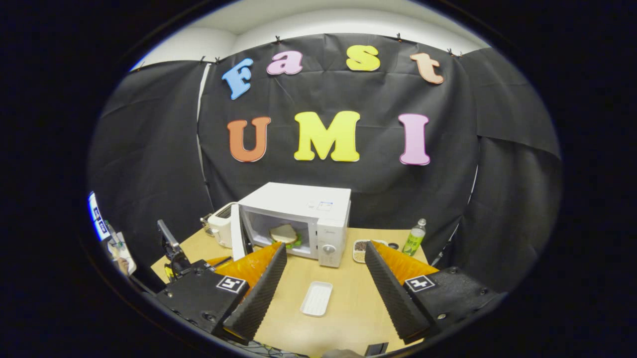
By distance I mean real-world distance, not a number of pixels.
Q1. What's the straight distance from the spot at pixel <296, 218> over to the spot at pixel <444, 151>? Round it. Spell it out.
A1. eighty-three centimetres

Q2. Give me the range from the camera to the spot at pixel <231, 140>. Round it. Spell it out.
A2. ninety-one centimetres

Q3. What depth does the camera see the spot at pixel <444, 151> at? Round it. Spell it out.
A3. sixty-six centimetres

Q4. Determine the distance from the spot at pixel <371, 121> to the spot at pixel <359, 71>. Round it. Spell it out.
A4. thirty-five centimetres

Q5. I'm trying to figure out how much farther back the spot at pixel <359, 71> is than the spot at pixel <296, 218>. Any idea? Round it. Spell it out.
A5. sixteen centimetres

